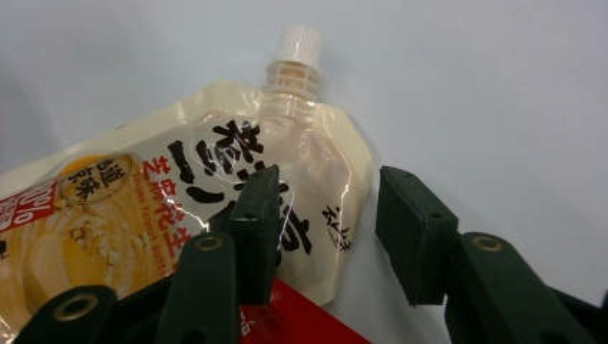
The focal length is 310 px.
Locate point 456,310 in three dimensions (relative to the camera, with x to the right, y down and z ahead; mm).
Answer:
(33, 30, 66)

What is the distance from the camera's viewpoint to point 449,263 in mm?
68

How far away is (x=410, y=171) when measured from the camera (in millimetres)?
119

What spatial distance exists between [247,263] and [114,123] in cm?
10.4

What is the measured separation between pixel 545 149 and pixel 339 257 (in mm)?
92

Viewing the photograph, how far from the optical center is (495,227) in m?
0.11

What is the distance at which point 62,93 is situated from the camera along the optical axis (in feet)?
0.47

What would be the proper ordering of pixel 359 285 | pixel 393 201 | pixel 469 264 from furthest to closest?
pixel 359 285
pixel 393 201
pixel 469 264

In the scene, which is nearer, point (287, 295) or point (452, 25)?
point (287, 295)

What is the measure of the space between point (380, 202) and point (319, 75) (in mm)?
54

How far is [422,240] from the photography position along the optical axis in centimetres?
6.8

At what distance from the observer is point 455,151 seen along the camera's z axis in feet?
0.40

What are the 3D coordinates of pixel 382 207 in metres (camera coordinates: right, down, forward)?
(0.024, 0.011, 0.096)

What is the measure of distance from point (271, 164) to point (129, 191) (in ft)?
0.16

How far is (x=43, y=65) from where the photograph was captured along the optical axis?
0.491 ft

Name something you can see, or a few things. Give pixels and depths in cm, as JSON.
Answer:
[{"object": "sauce pouch", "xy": [178, 208], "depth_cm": 10.4}, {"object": "white cap", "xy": [300, 42], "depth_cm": 11.6}]

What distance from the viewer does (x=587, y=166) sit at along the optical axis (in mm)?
116

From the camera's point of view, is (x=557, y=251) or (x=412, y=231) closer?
(x=412, y=231)
